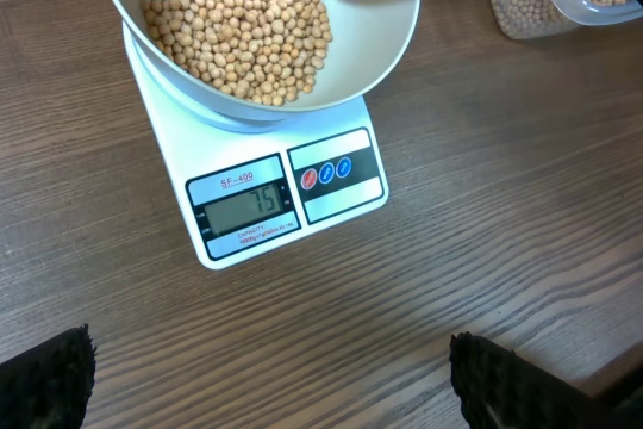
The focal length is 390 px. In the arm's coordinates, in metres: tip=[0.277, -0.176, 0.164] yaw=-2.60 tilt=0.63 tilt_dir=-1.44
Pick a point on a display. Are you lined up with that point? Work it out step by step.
Display: at (245, 207)
Where the gripper would land if lowered vertically: (208, 291)
Offset right in the picture: about 0.022 m
Offset up in the picture: about 0.056 m
Picture right, in the arm's axes = (cos(yaw), sin(yaw)) = (cos(-2.60), sin(-2.60)) = (-0.857, -0.516)
Picture up, in the arm's axes = (-sin(yaw), cos(yaw)) = (0.516, -0.857)
Move = offset right * picture right + offset up * picture up = 0.022 * (-0.857, -0.516) + 0.056 * (0.516, -0.857) = (0.010, -0.059) m
New position = tip + move = (0.277, -0.176) + (0.010, -0.059) = (0.287, -0.235) m
Distance to move = sqrt(0.010^2 + (-0.059)^2) = 0.060 m
Lined up (within 0.02 m)? 0.060 >= 0.02, so no
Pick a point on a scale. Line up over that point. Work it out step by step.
Scale: at (274, 184)
Where the gripper would land if lowered vertically: (208, 291)
Offset right in the picture: about 0.041 m
Offset up in the picture: about 0.074 m
Picture right, in the arm's axes = (cos(yaw), sin(yaw)) = (cos(-2.60), sin(-2.60)) = (-0.857, -0.516)
Picture up, in the arm's axes = (-sin(yaw), cos(yaw)) = (0.516, -0.857)
Move = offset right * picture right + offset up * picture up = 0.041 * (-0.857, -0.516) + 0.074 * (0.516, -0.857) = (0.003, -0.085) m
New position = tip + move = (0.277, -0.176) + (0.003, -0.085) = (0.280, -0.261) m
Distance to move = sqrt(0.003^2 + (-0.085)^2) = 0.085 m
Lined up before the move (within 0.02 m)? 0.085 >= 0.02, so no
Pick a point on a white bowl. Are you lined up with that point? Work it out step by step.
White bowl: at (372, 23)
Where the gripper would land if lowered vertically: (208, 291)
Offset right in the picture: about 0.087 m
Offset up in the picture: about 0.166 m
Picture right, in the arm's axes = (cos(yaw), sin(yaw)) = (cos(-2.60), sin(-2.60)) = (-0.857, -0.516)
Picture up, in the arm's axes = (-sin(yaw), cos(yaw)) = (0.516, -0.857)
Move = offset right * picture right + offset up * picture up = 0.087 * (-0.857, -0.516) + 0.166 * (0.516, -0.857) = (0.011, -0.187) m
New position = tip + move = (0.277, -0.176) + (0.011, -0.187) = (0.288, -0.363) m
Distance to move = sqrt(0.011^2 + (-0.187)^2) = 0.187 m
Lined up (within 0.02 m)? 0.187 >= 0.02, so no
